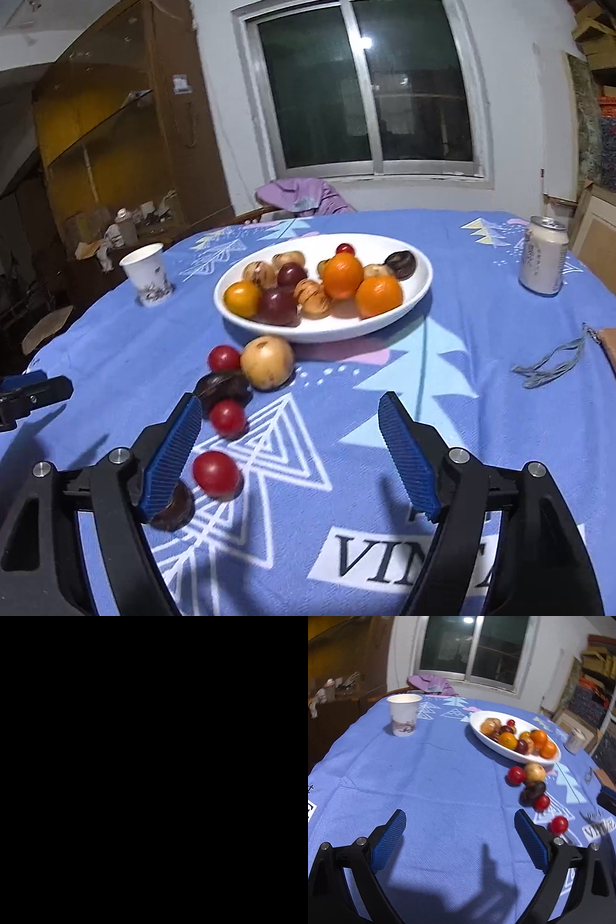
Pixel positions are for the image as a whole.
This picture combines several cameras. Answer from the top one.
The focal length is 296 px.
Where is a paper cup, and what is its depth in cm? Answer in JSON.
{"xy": [147, 273], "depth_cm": 40.5}
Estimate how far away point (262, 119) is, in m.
1.31
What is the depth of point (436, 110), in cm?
105.9
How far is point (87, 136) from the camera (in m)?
1.15
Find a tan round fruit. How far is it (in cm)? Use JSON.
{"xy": [266, 361], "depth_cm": 23.2}
